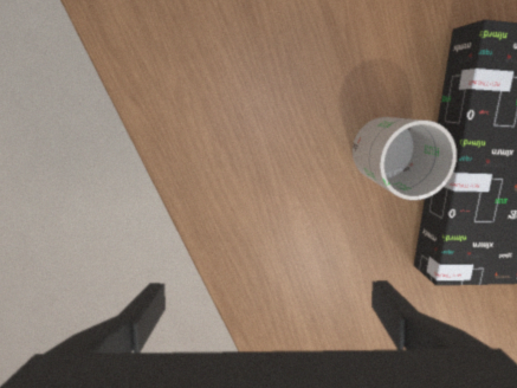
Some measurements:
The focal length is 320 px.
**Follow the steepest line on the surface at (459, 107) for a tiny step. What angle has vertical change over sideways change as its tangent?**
90 degrees.

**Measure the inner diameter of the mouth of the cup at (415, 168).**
4.8 cm.

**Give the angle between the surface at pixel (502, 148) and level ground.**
0 degrees.

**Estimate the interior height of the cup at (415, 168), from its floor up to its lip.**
4.5 cm.

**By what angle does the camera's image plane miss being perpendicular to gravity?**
18 degrees.

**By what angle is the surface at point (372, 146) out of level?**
89 degrees.

